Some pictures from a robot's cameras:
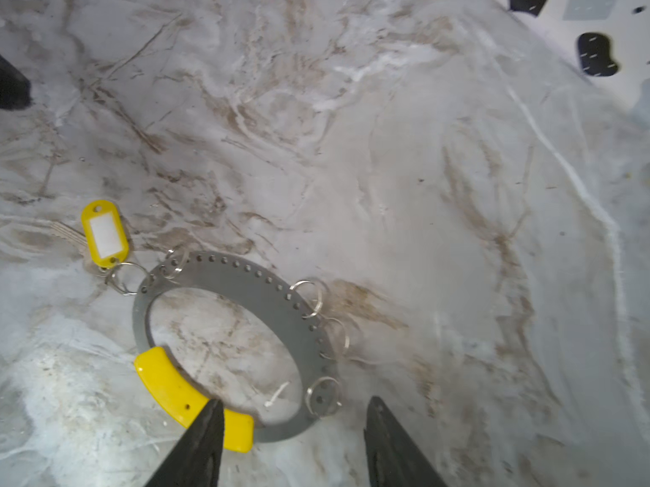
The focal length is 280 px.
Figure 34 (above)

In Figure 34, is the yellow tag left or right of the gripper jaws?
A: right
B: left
B: left
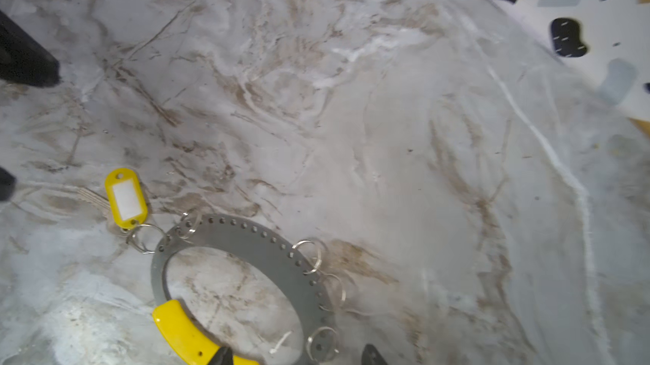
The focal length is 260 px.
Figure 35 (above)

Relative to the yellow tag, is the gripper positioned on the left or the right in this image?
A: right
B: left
A: right
